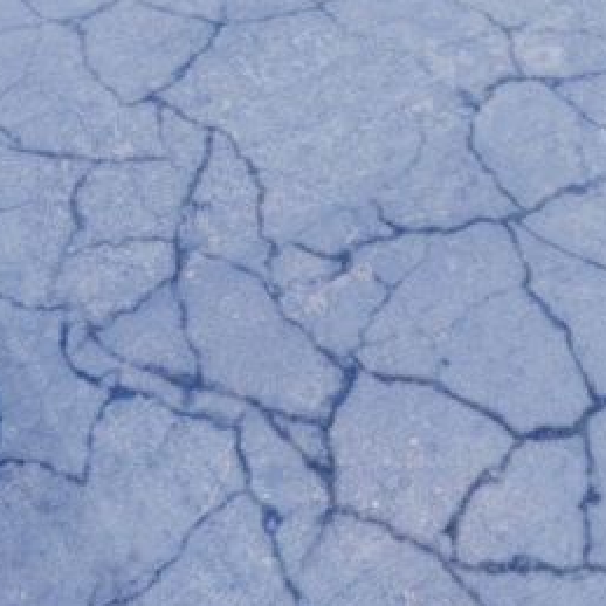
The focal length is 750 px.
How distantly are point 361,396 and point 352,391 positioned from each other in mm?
44

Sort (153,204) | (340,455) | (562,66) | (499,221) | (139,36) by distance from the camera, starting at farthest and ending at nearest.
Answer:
(139,36), (562,66), (153,204), (499,221), (340,455)

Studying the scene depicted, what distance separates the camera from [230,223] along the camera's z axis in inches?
145

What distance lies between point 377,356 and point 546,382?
723 millimetres

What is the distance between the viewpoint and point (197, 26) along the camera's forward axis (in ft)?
14.6

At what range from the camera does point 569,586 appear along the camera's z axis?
2.66 meters

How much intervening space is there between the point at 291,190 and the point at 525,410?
157cm

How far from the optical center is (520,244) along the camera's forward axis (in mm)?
3444

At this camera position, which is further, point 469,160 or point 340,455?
point 469,160

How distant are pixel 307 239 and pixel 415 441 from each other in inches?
43.7

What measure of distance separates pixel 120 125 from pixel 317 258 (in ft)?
4.48

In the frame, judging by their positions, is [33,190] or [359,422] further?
[33,190]

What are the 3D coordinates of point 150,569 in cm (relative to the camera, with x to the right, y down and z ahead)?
(-51, 93, 288)

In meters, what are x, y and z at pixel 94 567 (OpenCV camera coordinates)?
(-0.70, 0.92, 2.91)

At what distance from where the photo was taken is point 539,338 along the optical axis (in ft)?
10.4

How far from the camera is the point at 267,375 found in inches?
127

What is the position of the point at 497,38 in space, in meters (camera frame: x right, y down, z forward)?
(1.16, -1.58, 4.22)

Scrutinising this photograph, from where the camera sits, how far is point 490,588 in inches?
106

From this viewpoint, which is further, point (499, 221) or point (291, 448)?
point (499, 221)

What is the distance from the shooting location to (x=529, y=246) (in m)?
3.43

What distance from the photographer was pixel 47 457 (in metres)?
3.15

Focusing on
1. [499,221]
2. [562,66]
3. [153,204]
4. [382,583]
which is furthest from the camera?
[562,66]

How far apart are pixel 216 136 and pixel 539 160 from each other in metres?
1.69
